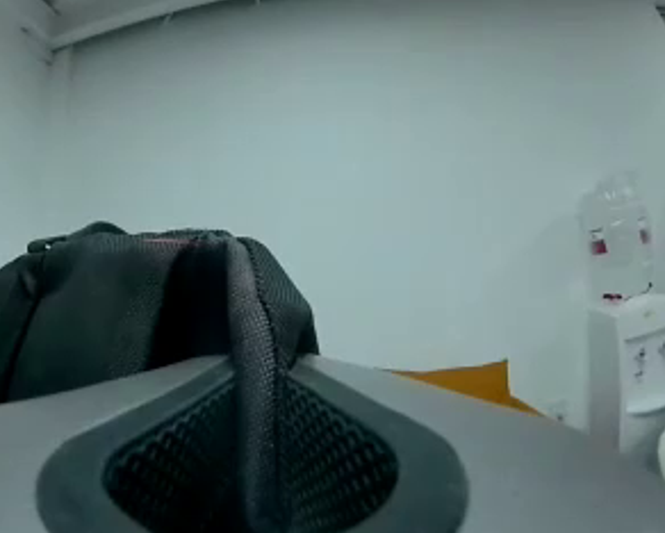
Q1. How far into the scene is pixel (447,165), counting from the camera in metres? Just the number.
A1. 1.40

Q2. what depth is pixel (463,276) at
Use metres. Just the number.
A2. 1.41

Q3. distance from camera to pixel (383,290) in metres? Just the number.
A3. 1.41

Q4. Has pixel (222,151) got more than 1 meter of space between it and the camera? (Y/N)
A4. Y.

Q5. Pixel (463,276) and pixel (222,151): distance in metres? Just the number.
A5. 1.16

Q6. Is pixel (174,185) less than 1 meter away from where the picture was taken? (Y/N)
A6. N.

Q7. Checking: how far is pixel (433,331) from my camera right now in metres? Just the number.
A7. 1.41

